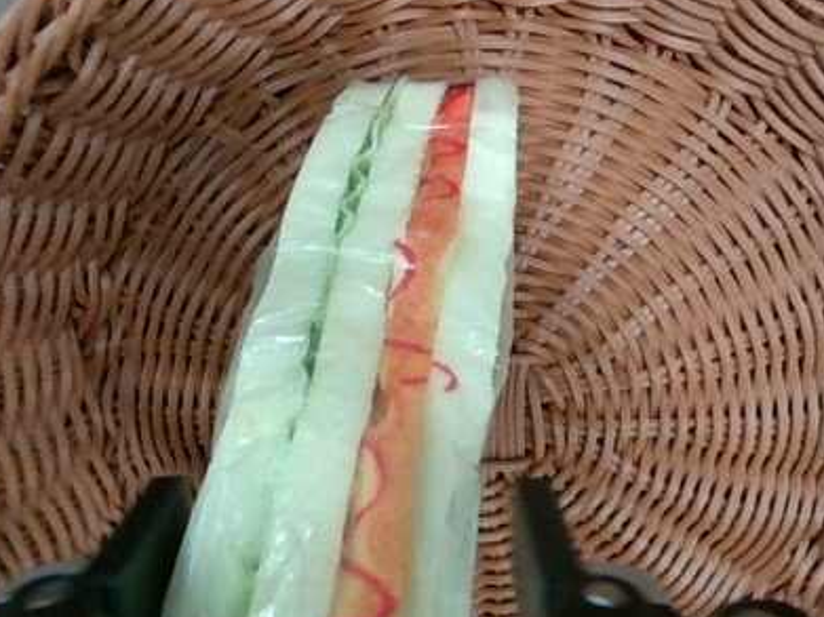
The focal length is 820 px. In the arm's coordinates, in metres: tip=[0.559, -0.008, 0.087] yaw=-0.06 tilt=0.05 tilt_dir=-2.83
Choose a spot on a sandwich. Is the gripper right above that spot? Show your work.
Sandwich: at (393, 344)
Spot straight below the gripper: (356, 510)
Error right in the image ≈ 0.008 m
Error up in the image ≈ 0.035 m
Image right, in the arm's axes = (cos(yaw), sin(yaw)) = (cos(-0.06), sin(-0.06)) = (0.998, -0.060)
Image up, in the arm's axes = (-sin(yaw), cos(yaw)) = (0.060, 0.998)
Move = error right × image right + error up × image up = 0.008 × (0.998, -0.060) + 0.035 × (0.060, 0.998) = (0.010, 0.034) m
Goal = tip + move = (0.559, -0.008) + (0.010, 0.034) = (0.569, 0.026) m
Length of the move = √(0.010² + 0.034²) = 0.035 m
Lined up (within 0.02 m)? 0.035 ≥ 0.02, so no
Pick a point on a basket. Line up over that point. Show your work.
Basket: at (749, 154)
Spot straight below the gripper: (356, 510)
Error right in the image ≈ 0.099 m
Error up in the image ≈ 0.065 m
Image right, in the arm's axes = (cos(yaw), sin(yaw)) = (cos(-0.06), sin(-0.06)) = (0.998, -0.060)
Image up, in the arm's axes = (-sin(yaw), cos(yaw)) = (0.060, 0.998)
Move = error right × image right + error up × image up = 0.099 × (0.998, -0.060) + 0.065 × (0.060, 0.998) = (0.103, 0.059) m
Goal = tip + move = (0.559, -0.008) + (0.103, 0.059) = (0.662, 0.051) m
Length of the move = √(0.103² + 0.059²) = 0.119 m
Lined up before moving (within 0.02 m)? 0.119 ≥ 0.02, so no
